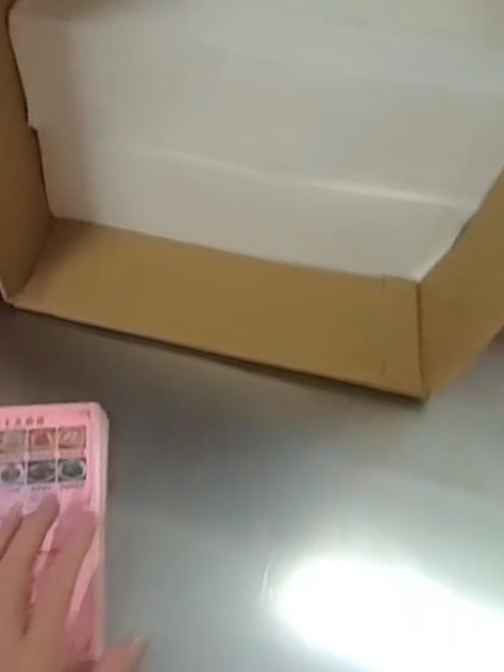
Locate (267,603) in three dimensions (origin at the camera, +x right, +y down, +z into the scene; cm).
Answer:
(0.8, 21.1, 51.8)

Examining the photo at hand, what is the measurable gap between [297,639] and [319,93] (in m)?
0.432

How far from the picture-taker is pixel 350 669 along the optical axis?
1.616 ft

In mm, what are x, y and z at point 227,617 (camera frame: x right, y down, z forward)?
(-24, 223, 517)

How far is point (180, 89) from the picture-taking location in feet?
1.576

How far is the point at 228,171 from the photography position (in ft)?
1.683

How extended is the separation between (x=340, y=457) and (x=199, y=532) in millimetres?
134

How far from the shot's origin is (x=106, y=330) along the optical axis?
20.89 inches

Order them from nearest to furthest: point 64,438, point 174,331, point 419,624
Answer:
point 64,438, point 419,624, point 174,331

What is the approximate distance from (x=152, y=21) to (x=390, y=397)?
1.177 ft

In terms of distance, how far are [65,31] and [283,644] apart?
50.2 cm

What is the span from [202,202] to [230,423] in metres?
0.195

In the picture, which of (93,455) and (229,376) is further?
(229,376)

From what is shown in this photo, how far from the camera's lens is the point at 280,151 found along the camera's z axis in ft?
1.666

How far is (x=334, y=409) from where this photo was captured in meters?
0.537

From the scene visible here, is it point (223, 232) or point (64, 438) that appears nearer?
point (64, 438)

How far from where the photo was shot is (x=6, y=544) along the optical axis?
0.361 meters

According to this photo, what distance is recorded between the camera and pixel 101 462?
434mm

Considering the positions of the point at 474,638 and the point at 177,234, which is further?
the point at 177,234

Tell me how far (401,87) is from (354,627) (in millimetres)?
416

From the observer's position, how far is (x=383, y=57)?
47.4 centimetres

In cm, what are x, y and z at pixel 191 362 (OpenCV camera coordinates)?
(-5.6, 2.1, 54.5)

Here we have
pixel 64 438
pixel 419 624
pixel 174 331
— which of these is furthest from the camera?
pixel 174 331
